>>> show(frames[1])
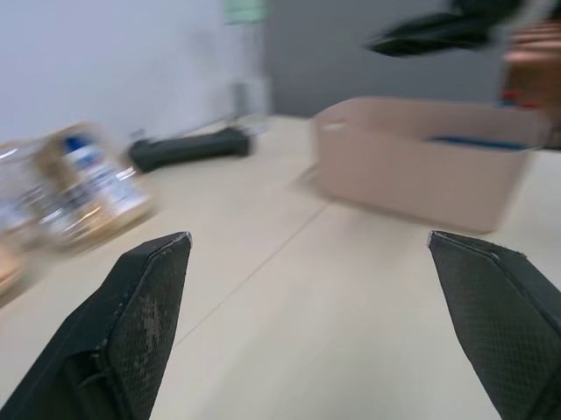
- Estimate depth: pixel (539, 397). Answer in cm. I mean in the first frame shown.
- 6.0 cm.
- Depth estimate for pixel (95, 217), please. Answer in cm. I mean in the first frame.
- 40.0 cm.
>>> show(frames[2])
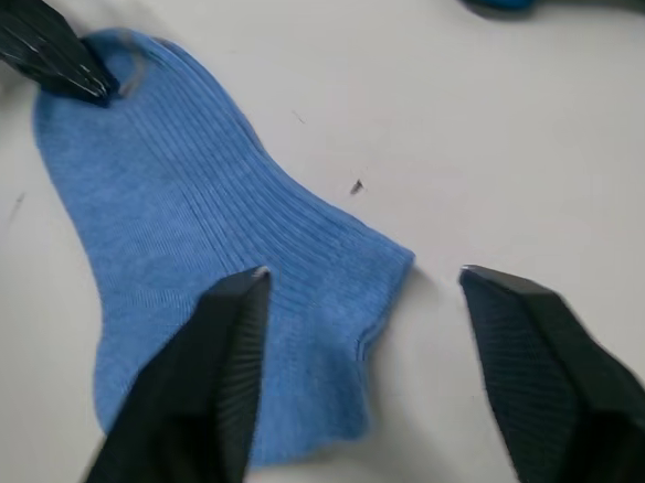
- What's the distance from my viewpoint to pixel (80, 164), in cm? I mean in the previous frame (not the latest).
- 41.7 cm.
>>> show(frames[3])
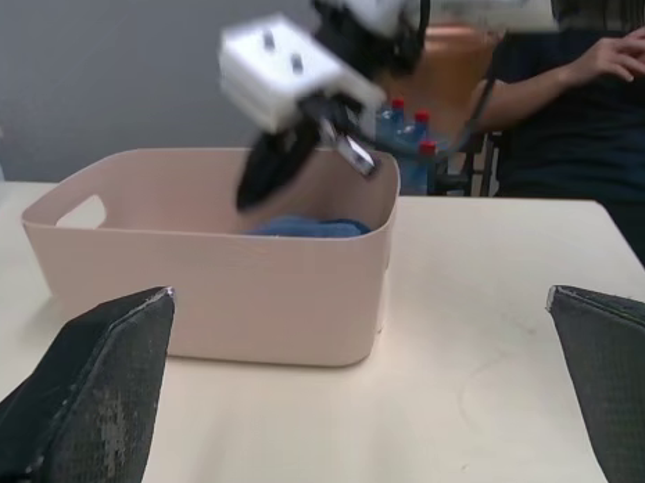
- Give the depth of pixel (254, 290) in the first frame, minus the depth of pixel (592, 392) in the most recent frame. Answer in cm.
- 22.6 cm.
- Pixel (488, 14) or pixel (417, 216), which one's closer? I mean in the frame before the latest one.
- Pixel (417, 216).
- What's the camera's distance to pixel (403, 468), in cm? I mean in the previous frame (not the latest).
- 11.4 cm.
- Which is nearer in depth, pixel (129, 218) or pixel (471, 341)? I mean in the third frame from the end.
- Pixel (471, 341).
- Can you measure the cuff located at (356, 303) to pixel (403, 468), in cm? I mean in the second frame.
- 4.7 cm.
